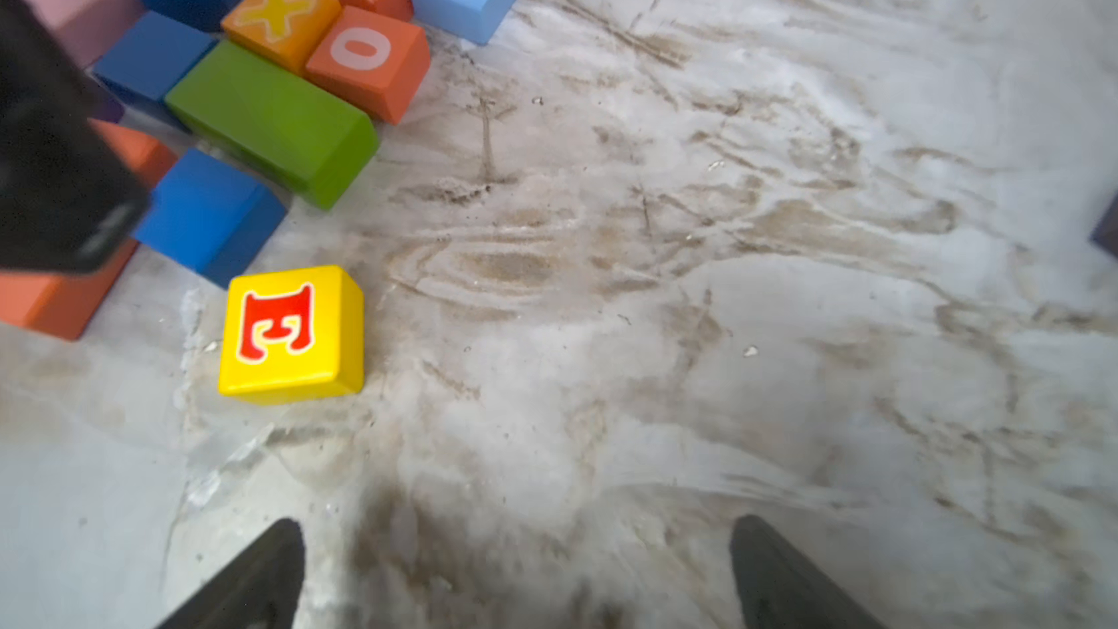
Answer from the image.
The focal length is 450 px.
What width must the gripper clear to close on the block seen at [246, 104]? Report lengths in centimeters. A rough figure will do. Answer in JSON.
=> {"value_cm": 3}
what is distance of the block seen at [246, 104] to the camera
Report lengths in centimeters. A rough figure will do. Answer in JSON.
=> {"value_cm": 14}
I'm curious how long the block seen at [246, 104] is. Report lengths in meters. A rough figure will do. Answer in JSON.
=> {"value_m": 0.06}
